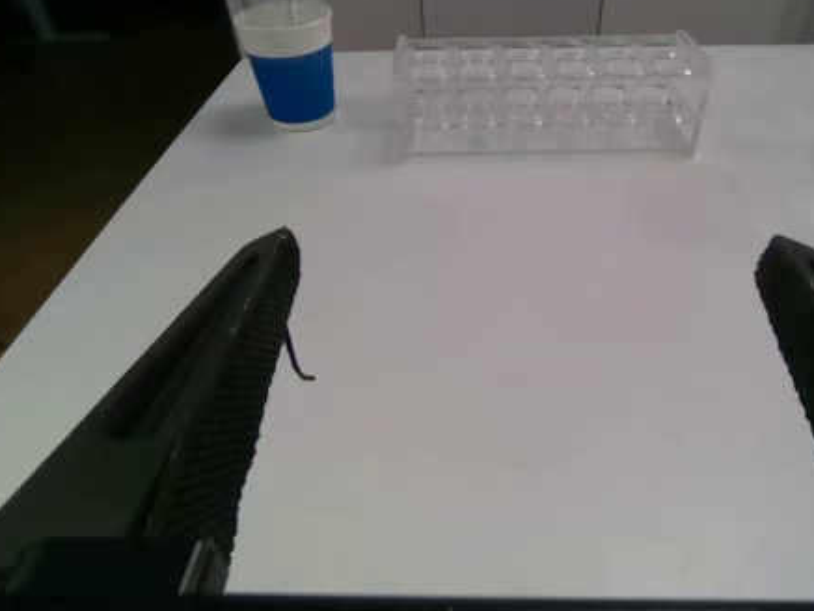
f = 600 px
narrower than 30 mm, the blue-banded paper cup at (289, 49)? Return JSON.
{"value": false}
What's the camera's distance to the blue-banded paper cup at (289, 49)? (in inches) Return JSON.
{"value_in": 18.7}
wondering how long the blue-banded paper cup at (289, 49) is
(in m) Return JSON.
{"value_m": 0.102}
